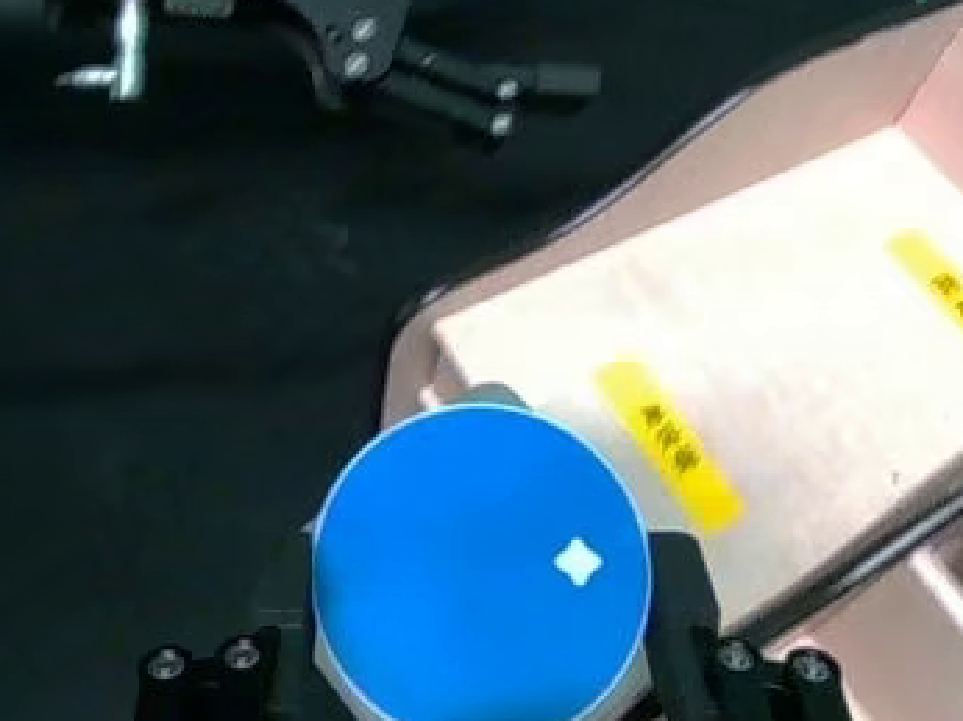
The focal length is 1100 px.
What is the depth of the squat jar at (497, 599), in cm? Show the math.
Real span ≈ 4.7 cm
Endpoints: (310, 599), (649, 599)
Span in pixels = 649 − 310 = 339 px
Distance = focal length × real span ÷ span in pixels = 1100 × 4.7 ÷ 339 = 15.3 cm
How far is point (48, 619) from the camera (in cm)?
31.7
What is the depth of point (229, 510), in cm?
34.1
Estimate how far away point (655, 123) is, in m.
0.458
